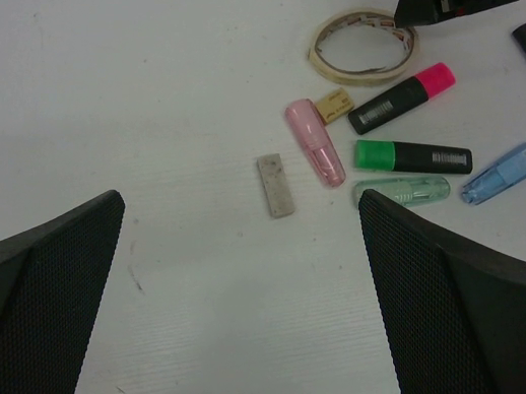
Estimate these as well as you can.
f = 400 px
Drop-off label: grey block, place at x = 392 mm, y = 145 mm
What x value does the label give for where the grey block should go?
The label gives an x value of 392 mm.

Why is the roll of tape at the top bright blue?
It isn't blue; it's beige.

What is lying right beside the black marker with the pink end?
A small tan block is lying next to it, close to the roll of tape.

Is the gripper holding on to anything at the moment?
No, nothing is between its jaws.

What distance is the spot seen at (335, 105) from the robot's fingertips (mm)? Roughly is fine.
240 millimetres

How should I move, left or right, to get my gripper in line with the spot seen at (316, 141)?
right

